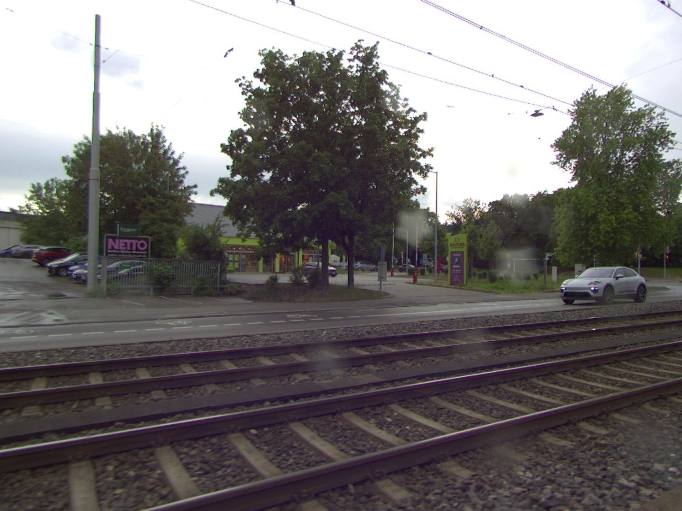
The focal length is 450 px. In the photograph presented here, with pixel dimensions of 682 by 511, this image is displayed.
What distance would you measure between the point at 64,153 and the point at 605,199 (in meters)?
46.0

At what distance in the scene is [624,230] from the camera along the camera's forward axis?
1615 inches

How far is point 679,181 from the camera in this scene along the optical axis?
36.1m

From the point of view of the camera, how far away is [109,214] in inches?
1384

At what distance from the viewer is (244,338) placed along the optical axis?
9.01 m

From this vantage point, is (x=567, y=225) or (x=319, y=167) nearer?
(x=319, y=167)

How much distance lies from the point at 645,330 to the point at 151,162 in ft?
110

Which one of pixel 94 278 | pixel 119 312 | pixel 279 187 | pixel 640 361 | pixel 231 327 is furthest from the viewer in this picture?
pixel 94 278

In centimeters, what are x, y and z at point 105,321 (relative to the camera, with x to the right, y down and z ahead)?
(-683, 184, 1301)

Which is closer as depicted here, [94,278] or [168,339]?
[168,339]

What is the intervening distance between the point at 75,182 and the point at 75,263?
401 inches

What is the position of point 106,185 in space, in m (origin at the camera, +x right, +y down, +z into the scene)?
(-18.45, -5.31, 35.44)

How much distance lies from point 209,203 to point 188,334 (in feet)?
148

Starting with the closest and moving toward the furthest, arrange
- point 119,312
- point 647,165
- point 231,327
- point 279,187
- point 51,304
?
1. point 231,327
2. point 119,312
3. point 51,304
4. point 279,187
5. point 647,165

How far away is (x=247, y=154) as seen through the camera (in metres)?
18.8

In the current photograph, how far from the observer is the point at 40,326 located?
1176cm

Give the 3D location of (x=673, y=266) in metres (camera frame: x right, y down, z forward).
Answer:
(46.00, 1.43, 63.83)

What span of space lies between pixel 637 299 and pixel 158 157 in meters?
35.0

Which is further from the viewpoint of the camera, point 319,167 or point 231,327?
point 319,167

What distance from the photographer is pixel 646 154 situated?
121 feet

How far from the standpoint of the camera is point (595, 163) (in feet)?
127

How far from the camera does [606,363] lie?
25.1 ft

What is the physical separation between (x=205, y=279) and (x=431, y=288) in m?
13.3
